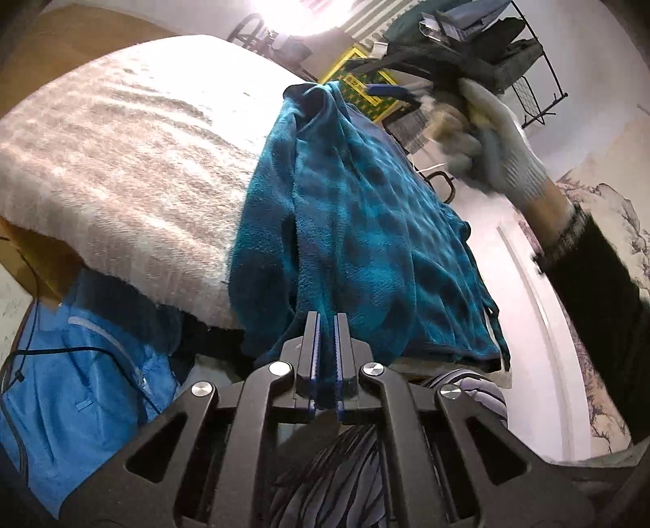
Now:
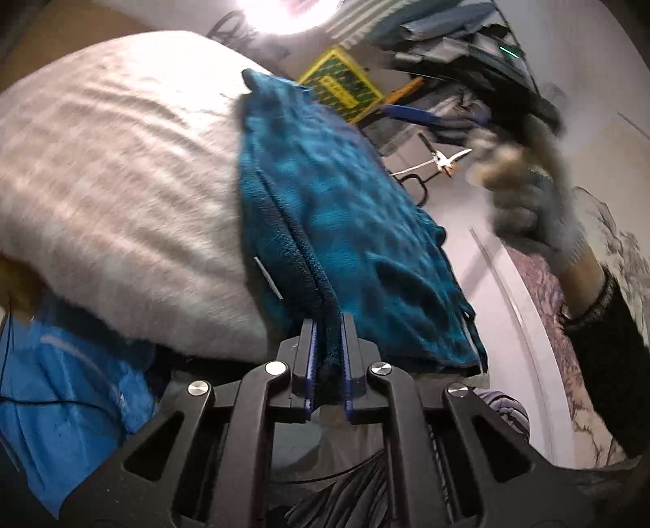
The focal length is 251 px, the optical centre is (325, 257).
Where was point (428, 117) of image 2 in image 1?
moved
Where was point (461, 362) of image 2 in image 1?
[480, 354]
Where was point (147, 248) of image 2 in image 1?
[176, 227]
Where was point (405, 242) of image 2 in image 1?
[427, 234]
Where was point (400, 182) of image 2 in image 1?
[427, 179]
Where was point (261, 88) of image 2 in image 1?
moved
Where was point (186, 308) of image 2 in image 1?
[209, 280]
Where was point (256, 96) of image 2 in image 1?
moved
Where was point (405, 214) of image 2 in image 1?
[428, 208]
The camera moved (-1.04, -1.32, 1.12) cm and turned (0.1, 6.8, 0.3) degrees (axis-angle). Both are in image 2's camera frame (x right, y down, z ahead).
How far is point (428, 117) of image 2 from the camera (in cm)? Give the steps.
Same point in image 1: it moved, so can't triangulate
Estimated depth ≈ 22.7 cm
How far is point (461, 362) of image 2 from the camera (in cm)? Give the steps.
Same point in image 1: (480, 354)
Lens distortion: too large to triangulate
Estimated depth ≈ 31.8 cm
